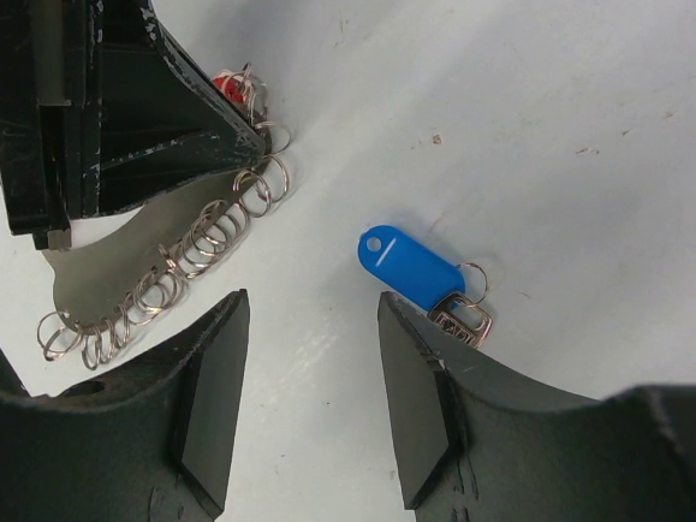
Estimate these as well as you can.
The flat silvery strip at (107, 273) is located 14.5 cm from the end effector's fingertips.
